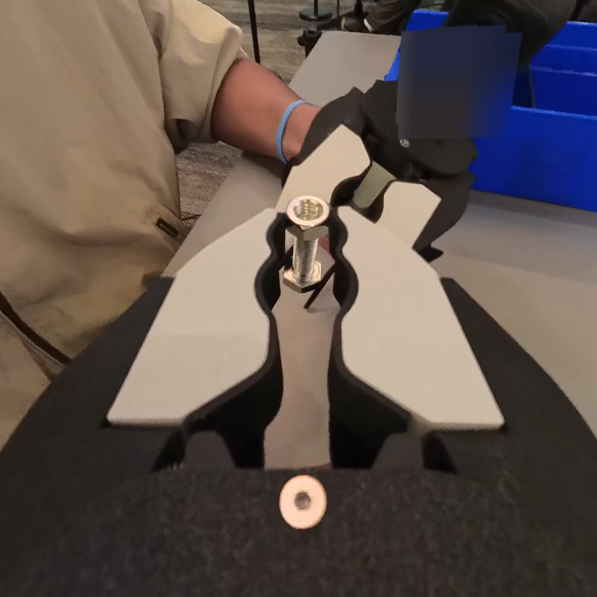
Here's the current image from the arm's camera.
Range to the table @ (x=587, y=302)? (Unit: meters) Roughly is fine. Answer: about 0.30 m
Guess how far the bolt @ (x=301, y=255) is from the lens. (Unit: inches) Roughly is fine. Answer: about 6 in
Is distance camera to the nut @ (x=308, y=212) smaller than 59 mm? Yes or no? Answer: no
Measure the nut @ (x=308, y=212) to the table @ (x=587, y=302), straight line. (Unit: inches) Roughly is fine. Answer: about 11 in
